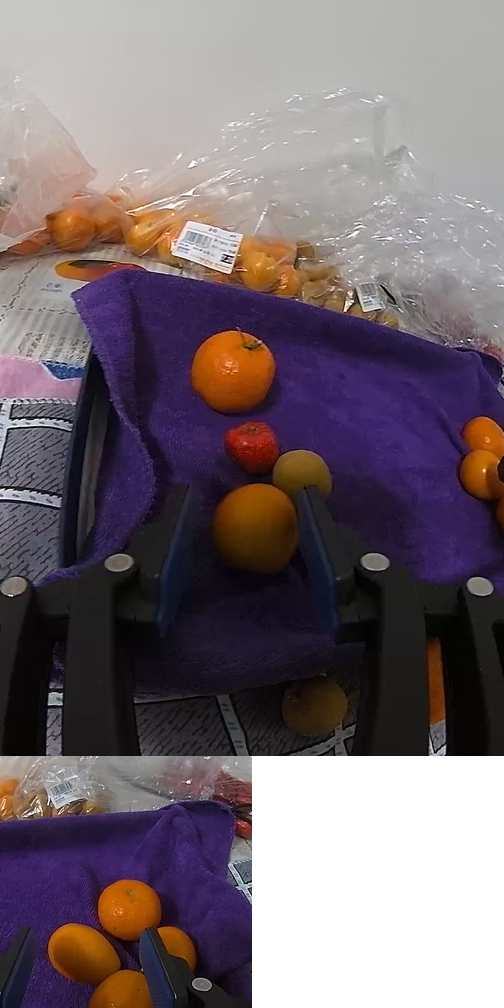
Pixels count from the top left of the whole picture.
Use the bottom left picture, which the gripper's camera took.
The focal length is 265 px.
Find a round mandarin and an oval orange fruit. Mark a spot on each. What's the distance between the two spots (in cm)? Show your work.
Round mandarin: pixel (129, 909), depth ≈ 15.1 cm
Oval orange fruit: pixel (84, 952), depth ≈ 13.2 cm
Gap in the image plane ≈ 3.3 cm
Depth gap = 15.1 − 13.2 = 1.9 cm
Straight-line distance = √(gap in the image plane² + depth gap²) = √(3.3² + 1.9²) = 3.8 cm
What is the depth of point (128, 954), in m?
0.15
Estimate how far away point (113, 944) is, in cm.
15.4
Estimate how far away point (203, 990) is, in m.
0.07
